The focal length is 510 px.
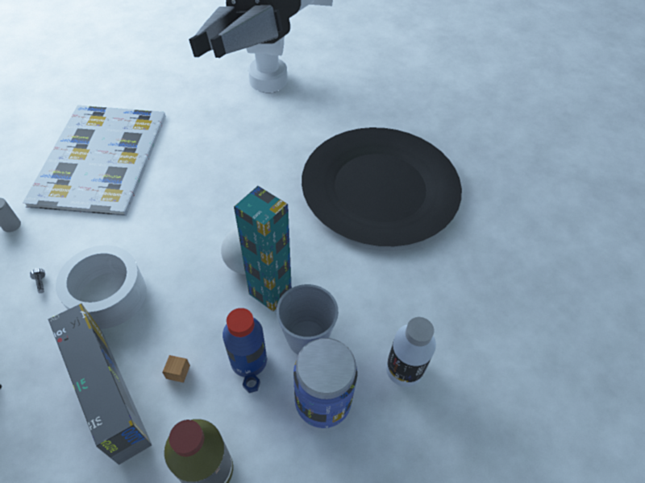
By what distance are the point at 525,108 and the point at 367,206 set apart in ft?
1.31

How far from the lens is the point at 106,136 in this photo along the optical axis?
0.88 metres

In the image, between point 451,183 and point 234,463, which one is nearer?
point 234,463

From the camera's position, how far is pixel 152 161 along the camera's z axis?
33.96 inches

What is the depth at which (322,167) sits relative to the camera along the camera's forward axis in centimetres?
85.0

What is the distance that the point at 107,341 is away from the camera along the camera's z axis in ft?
2.20

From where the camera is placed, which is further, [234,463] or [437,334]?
[437,334]

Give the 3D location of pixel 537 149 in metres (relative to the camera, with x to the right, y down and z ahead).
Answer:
(0.378, -0.162, 0.905)

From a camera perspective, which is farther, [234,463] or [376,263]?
[376,263]

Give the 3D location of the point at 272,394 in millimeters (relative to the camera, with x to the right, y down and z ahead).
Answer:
(-61, 189, 635)

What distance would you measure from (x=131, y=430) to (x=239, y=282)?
25.1 centimetres

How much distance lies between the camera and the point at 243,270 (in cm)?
70.2

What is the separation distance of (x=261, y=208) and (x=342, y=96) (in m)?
0.49

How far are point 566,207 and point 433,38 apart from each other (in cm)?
49.1

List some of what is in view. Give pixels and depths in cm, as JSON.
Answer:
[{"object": "plate", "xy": [381, 187], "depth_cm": 83.7}, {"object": "bottle", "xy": [197, 453], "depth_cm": 48.0}, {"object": "box", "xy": [99, 385], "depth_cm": 55.5}]

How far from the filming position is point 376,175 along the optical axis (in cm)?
85.1

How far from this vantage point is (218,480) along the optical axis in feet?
1.76

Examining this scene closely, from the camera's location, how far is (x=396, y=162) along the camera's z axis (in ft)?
2.86
